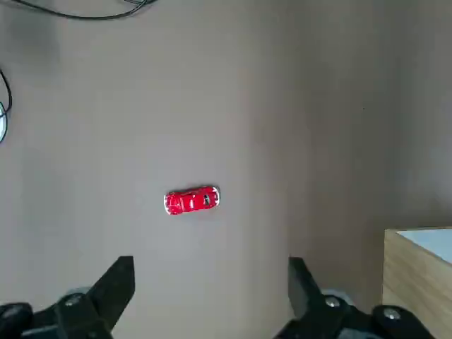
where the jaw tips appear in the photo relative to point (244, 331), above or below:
Above.
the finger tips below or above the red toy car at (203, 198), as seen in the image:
Below.
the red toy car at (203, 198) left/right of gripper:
Left.
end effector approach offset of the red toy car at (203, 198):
0.404 meters.
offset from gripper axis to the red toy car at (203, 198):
Left 0.048 meters / down 0.052 meters.
